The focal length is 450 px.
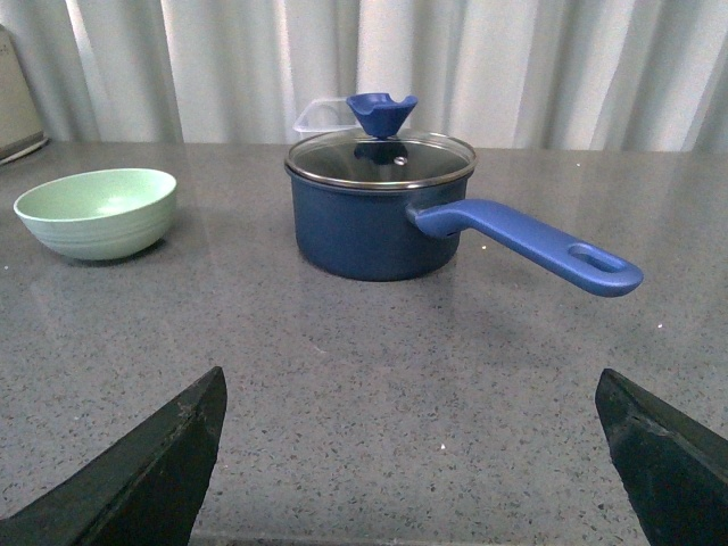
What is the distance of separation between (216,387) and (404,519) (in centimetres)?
15.6

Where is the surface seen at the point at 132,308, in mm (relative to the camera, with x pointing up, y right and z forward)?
(-24, -184, 357)

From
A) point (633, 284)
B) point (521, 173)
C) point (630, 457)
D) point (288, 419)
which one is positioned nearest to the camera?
point (630, 457)

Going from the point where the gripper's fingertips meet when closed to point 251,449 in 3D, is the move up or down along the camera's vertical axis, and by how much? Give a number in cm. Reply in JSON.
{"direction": "down", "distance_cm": 7.0}

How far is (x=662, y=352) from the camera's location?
0.31m

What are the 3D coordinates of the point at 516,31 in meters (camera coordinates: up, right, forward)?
(0.372, 0.229, 0.675)

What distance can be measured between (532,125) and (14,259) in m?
0.74

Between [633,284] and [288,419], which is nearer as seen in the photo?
[633,284]

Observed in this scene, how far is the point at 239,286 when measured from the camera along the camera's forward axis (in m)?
0.39

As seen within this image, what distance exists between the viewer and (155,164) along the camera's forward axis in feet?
2.26

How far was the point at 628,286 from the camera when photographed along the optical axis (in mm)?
210

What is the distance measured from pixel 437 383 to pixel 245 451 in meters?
0.12

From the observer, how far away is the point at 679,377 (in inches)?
11.55

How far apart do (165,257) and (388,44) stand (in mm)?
482

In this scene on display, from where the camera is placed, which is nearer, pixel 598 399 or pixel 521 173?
pixel 598 399

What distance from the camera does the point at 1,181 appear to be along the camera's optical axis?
0.62 m

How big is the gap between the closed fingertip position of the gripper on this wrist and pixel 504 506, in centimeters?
15.6

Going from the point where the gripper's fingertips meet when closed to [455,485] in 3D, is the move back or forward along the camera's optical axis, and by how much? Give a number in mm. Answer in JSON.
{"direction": "forward", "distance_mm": 125}

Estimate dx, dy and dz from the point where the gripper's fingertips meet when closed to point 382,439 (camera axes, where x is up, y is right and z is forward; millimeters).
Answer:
(-66, 2, 149)

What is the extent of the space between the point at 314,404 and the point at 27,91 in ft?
2.67

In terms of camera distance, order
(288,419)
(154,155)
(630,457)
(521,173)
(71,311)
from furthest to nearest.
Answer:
(154,155) → (521,173) → (71,311) → (288,419) → (630,457)

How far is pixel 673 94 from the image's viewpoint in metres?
0.73

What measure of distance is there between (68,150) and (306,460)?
75.9 centimetres

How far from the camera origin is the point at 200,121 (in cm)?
77.4

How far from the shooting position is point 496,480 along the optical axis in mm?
228

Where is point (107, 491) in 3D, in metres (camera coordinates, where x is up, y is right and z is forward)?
(-0.030, -0.037, 0.064)

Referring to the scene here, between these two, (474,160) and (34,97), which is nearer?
(474,160)
